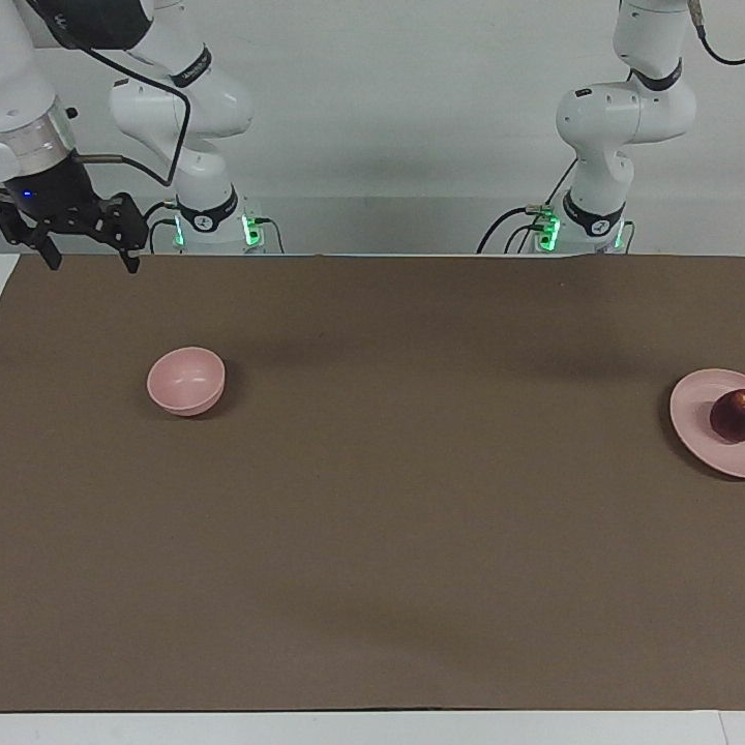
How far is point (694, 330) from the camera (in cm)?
113.5
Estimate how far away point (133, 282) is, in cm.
119.1
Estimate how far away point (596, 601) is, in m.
0.86
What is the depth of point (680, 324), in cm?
114.0
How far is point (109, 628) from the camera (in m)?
0.83
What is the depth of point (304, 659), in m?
0.80
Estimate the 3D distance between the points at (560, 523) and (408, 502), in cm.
22.3
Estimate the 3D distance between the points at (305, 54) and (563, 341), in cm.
99.3
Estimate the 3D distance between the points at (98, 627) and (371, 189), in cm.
143.1
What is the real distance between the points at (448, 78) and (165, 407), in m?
1.13
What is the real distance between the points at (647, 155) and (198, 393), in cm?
147.0
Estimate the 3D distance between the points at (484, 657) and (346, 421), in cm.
40.1
